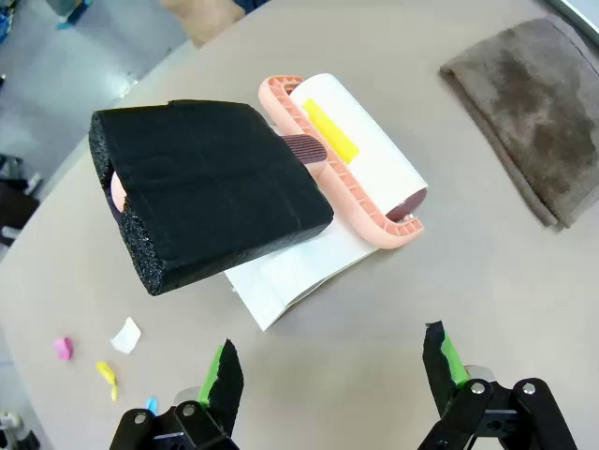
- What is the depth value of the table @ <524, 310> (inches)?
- approximately 8.4 in
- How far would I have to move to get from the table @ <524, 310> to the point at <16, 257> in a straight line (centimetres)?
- approximately 52.6 cm
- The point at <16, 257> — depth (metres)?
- approximately 0.305 m
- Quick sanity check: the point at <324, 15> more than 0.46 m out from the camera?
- no
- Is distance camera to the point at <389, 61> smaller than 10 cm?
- no
